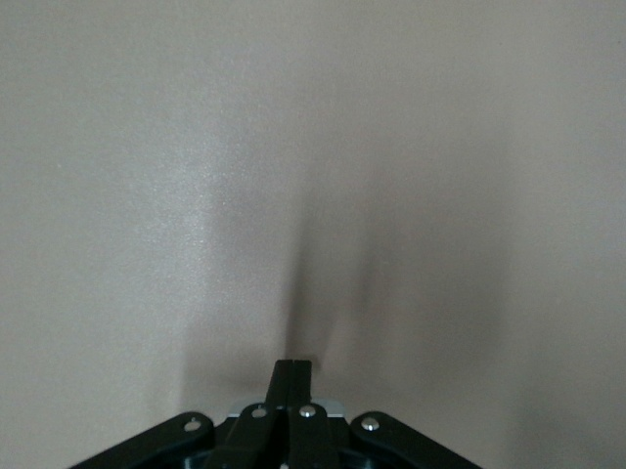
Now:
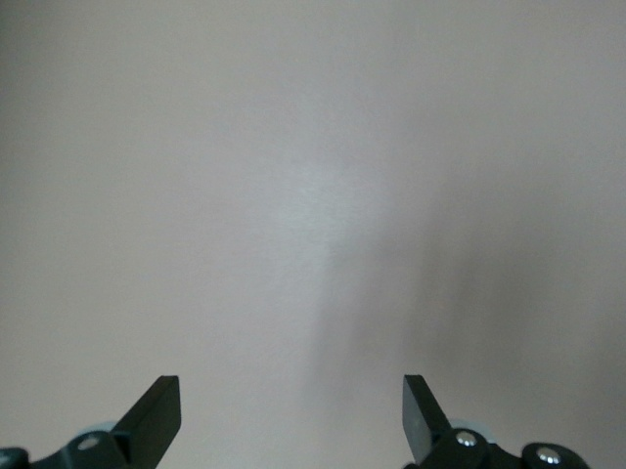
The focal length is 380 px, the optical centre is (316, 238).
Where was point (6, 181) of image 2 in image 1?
out of view
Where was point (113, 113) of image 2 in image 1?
out of view
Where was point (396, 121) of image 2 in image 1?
[221, 138]
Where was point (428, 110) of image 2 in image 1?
[281, 115]
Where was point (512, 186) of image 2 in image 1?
[442, 246]
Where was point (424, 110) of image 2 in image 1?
[273, 115]
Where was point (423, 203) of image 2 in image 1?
[286, 293]
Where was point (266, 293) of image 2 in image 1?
out of view
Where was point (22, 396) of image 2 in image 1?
out of view
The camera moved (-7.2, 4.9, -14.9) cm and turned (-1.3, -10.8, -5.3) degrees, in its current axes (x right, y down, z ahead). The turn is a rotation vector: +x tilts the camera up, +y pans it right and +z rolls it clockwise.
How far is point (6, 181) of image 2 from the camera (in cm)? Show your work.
In image 1: out of view, so can't triangulate
Depth by eye ≈ 36.3 cm
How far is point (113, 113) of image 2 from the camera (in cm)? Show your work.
In image 1: out of view, so can't triangulate
Depth by eye ≈ 34.7 cm
